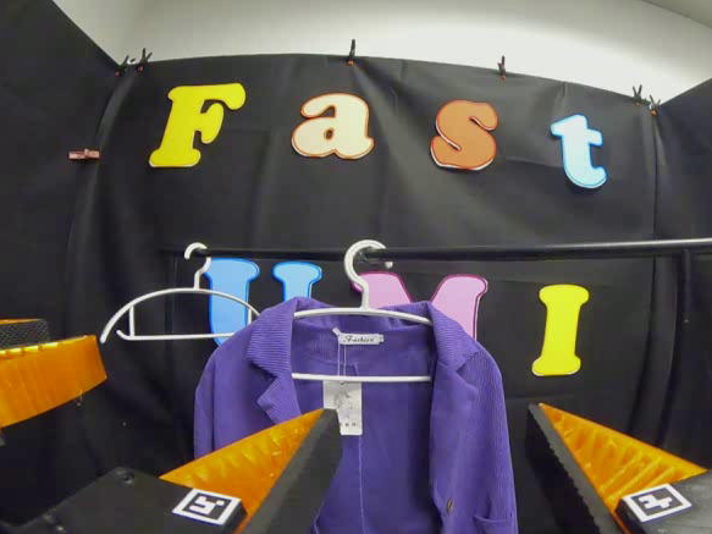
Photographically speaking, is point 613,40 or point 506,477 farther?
point 613,40

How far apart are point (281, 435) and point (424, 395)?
1.236 ft

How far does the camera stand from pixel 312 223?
101.2 cm

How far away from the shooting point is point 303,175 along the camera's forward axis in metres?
1.03

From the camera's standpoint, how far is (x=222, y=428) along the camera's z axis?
41.0 centimetres

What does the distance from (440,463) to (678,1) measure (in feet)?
10.45

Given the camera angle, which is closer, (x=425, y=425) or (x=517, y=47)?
(x=425, y=425)

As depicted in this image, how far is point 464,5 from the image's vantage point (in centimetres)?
143.8

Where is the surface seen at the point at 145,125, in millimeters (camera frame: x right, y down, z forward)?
(-697, -479, 1045)

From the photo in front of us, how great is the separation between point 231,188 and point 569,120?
42.29 inches

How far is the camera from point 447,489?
44.0cm

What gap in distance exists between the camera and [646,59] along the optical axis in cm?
139.4

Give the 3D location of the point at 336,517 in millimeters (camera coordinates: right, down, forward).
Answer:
(-51, 417, 465)

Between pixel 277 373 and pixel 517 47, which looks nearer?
pixel 277 373

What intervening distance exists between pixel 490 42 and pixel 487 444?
5.737 ft

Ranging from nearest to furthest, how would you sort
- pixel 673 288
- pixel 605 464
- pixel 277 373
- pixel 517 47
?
pixel 605 464, pixel 277 373, pixel 673 288, pixel 517 47

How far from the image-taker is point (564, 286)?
965 mm

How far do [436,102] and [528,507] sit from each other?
1398 millimetres

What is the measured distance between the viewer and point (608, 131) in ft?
3.41

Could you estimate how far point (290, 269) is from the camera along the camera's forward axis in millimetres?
979

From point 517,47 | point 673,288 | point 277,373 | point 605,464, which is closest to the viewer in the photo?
point 605,464

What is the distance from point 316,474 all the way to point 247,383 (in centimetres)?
32.3

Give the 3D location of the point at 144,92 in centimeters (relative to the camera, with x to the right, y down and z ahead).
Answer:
(-75.1, -62.7, 106.0)
